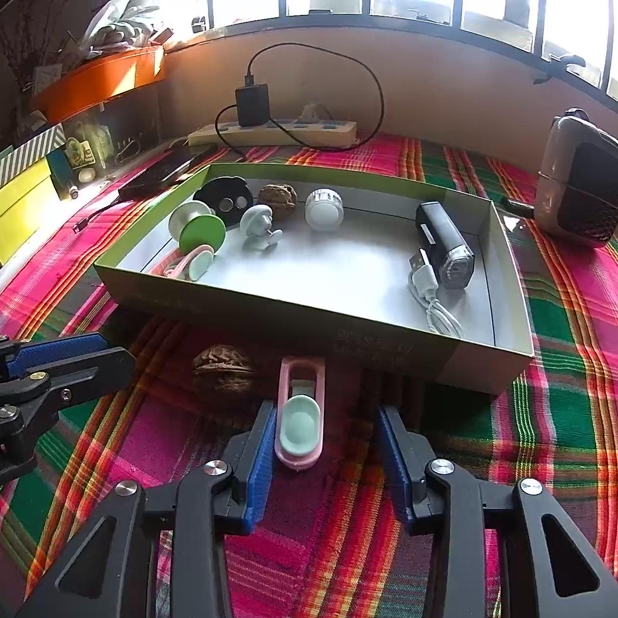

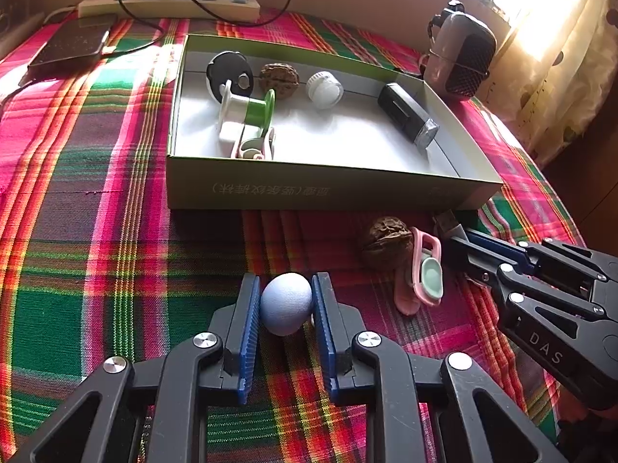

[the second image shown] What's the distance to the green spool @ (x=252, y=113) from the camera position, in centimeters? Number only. 17.3
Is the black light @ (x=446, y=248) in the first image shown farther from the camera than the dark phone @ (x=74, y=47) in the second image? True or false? False
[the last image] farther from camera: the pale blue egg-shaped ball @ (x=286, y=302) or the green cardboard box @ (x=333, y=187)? green cardboard box
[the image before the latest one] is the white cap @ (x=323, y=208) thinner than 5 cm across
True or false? True
